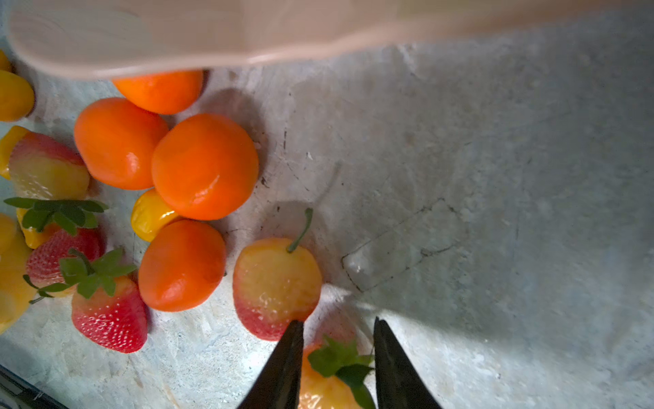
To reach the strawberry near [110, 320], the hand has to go left.
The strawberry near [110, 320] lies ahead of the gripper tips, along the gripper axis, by 0.044 m.
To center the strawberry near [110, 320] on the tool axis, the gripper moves 0.150 m to the left and 0.048 m down.
